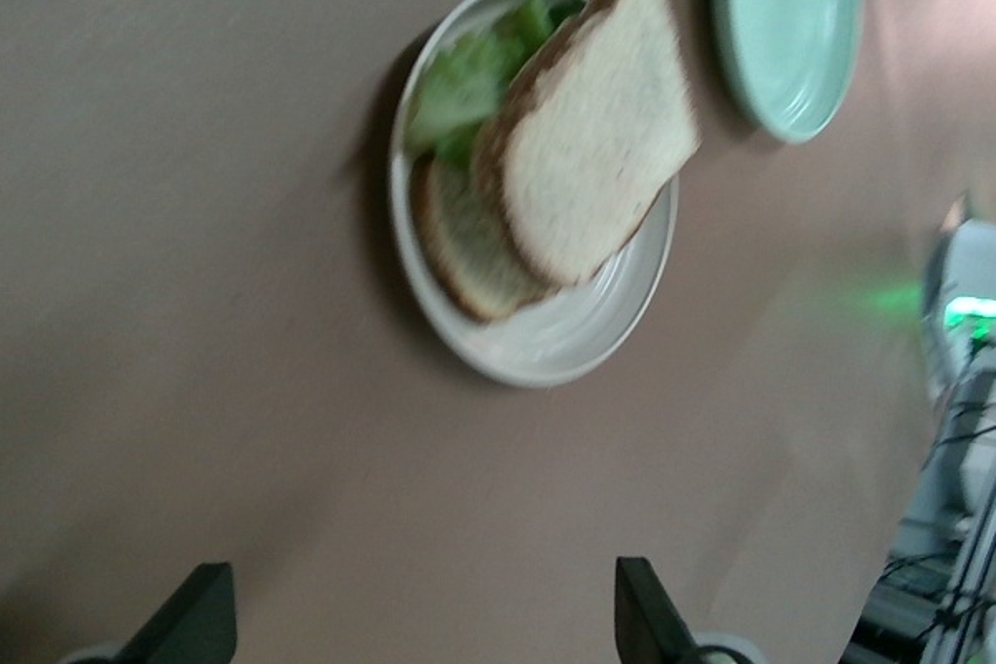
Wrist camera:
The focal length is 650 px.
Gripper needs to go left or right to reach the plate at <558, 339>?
right
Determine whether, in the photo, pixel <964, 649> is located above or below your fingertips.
below
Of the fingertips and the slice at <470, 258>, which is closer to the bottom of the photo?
the fingertips
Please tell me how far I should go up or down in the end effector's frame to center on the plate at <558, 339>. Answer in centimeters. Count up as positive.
3.9
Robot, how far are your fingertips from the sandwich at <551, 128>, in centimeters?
18.4
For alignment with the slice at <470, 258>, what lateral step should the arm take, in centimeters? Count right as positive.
1.0
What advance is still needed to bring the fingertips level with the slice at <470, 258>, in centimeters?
15.2
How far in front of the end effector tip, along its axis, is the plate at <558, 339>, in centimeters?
20.7
